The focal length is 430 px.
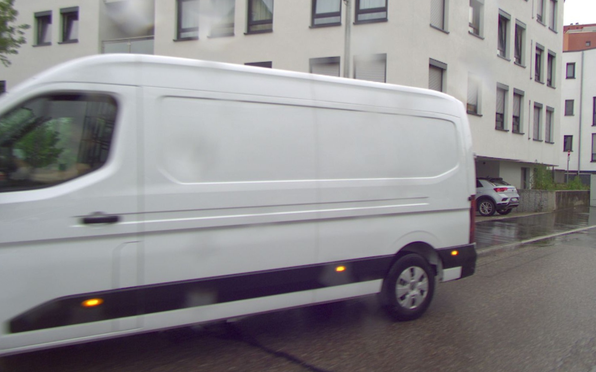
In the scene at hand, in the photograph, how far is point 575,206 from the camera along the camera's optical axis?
1967cm

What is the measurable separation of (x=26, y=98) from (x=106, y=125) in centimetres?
55

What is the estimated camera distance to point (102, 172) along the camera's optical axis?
314cm

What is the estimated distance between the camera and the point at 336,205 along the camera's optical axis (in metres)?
4.04

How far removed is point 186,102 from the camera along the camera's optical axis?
348cm

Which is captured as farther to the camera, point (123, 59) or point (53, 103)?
point (123, 59)

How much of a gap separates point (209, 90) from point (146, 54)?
55cm

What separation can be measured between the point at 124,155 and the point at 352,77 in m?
2.29

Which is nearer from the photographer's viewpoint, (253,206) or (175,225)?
(175,225)

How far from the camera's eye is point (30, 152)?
3.00 m

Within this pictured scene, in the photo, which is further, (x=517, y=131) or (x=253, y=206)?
(x=517, y=131)

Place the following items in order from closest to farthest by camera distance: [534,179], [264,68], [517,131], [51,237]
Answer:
[51,237]
[264,68]
[517,131]
[534,179]

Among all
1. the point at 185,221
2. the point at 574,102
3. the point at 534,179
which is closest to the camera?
the point at 185,221

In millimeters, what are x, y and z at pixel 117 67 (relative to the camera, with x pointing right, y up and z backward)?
(-1377, 875, -3248)

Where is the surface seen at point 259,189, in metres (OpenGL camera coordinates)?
(-0.34, -0.03, -3.69)

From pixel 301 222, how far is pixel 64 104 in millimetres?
2092

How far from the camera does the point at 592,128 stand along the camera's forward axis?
33698 millimetres

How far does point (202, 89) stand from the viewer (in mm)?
3501

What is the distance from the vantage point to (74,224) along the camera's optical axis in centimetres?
303

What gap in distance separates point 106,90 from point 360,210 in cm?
244

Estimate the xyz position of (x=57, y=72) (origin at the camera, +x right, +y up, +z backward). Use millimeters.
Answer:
(-1703, 774, -3010)

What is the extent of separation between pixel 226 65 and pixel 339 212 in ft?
5.38

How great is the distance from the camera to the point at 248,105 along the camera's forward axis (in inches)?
146
